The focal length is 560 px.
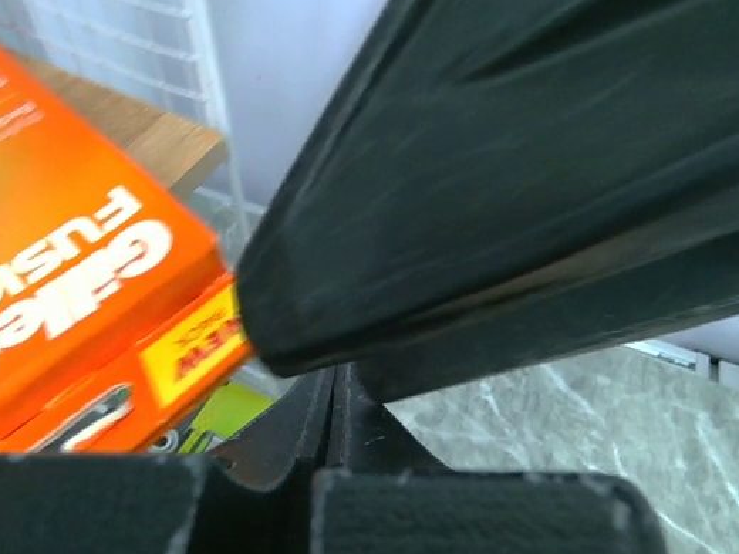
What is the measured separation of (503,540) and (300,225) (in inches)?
1.42

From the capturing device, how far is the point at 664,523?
35.6cm

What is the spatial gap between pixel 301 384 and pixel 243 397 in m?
0.216

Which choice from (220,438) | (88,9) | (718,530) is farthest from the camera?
(88,9)

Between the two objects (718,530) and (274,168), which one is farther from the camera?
(274,168)

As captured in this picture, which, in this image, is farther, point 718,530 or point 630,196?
point 718,530

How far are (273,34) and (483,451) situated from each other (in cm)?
32.7

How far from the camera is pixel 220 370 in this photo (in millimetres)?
104

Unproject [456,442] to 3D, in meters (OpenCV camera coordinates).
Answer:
(0.060, 0.114, 0.380)

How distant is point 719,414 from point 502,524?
0.459 metres

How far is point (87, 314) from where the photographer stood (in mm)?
105

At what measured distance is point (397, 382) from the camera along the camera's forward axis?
0.103 metres

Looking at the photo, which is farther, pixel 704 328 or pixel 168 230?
pixel 704 328

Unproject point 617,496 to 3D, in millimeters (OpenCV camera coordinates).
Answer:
(15, 13, 32)

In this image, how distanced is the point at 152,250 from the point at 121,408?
32mm

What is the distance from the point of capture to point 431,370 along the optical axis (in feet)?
0.332

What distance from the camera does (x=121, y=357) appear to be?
107 mm

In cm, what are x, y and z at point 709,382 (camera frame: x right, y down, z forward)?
(25.9, 8.1, 42.1)

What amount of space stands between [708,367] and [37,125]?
1.572 feet

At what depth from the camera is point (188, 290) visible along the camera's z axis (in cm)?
11.3

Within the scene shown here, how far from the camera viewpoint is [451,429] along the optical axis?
38.5cm

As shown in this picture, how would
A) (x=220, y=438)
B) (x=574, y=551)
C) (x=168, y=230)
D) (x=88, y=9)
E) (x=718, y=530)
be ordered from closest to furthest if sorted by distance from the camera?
(x=574, y=551) → (x=168, y=230) → (x=220, y=438) → (x=718, y=530) → (x=88, y=9)

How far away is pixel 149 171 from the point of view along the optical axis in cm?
16.0
